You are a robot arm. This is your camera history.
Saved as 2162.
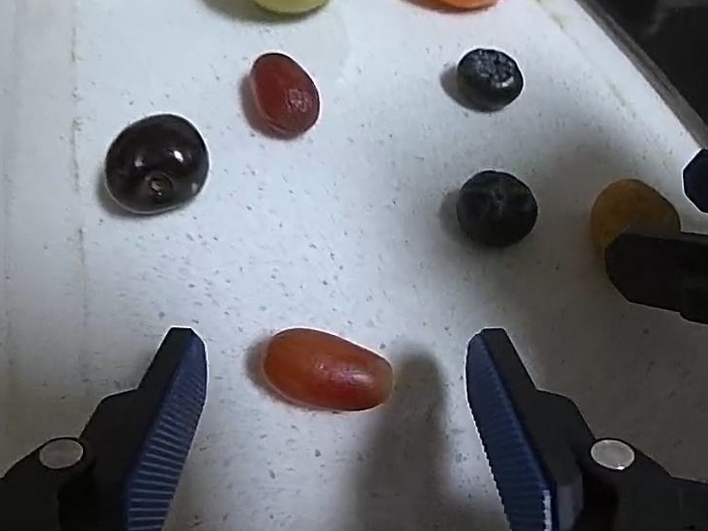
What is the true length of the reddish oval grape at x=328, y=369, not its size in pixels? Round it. ~3 cm
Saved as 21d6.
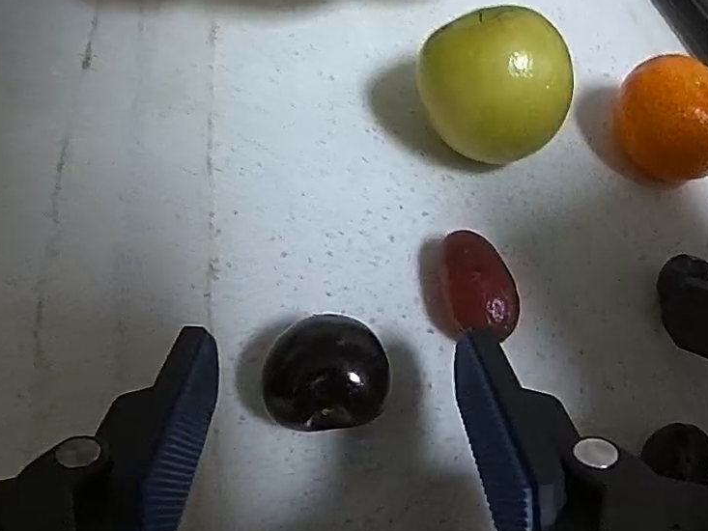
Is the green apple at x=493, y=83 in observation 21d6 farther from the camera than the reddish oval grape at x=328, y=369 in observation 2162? yes
